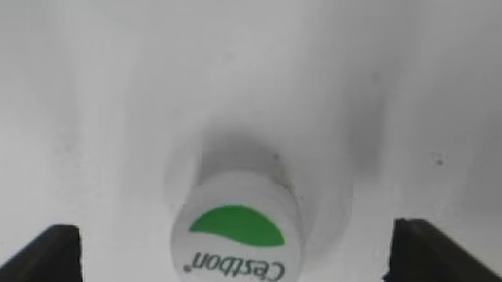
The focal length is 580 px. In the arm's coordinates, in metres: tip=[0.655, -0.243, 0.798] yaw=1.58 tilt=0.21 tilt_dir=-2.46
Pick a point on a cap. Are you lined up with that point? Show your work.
Cap: pixel (239, 241)
Spot straight below the gripper: (240, 251)
Error right in the image ≈ -0.001 m
Error up in the image ≈ 0.002 m
Image right, in the arm's axes = (cos(yaw), sin(yaw)) = (cos(1.58), sin(1.58)) = (-0.009, 1.000)
Image up, in the arm's axes = (-sin(yaw), cos(yaw)) = (-1.000, -0.009)
Move = error right * image right + error up * image up = -0.001 * (-0.009, 1.000) + 0.002 * (-1.000, -0.009) = (-0.002, -0.001) m
Goal = tip + move = (0.655, -0.243) + (-0.002, -0.001) = (0.653, -0.244) m
Length of the move = sqrt((-0.002)^2 + (-0.001)^2) = 0.002 m
Lined up (within 0.02 m)? 0.002 < 0.02, so yes
